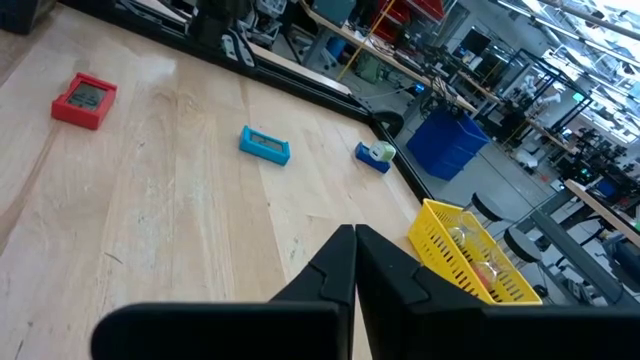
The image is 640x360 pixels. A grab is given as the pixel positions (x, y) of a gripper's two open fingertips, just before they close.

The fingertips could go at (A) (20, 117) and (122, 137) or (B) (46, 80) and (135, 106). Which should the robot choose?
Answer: B

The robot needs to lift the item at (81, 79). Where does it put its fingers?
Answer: [[51, 93], [120, 116]]

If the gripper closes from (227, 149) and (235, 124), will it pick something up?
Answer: No

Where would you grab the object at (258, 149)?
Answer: [[232, 136], [292, 161]]

